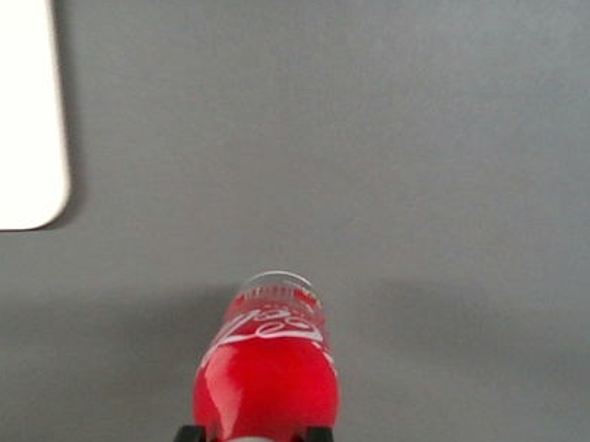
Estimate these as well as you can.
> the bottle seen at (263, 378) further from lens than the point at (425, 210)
No
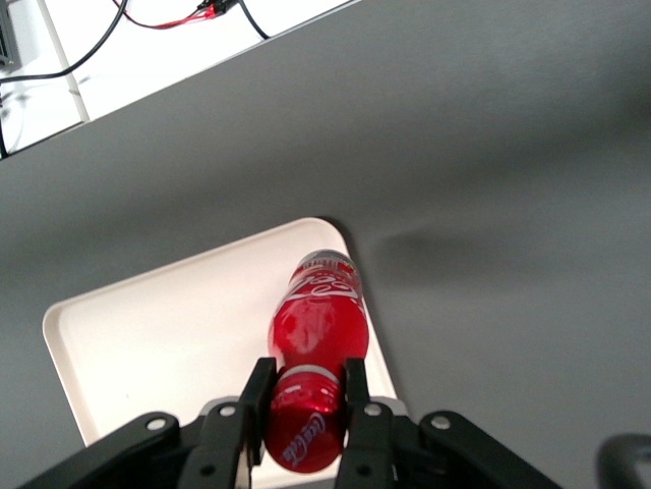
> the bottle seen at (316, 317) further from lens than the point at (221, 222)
No
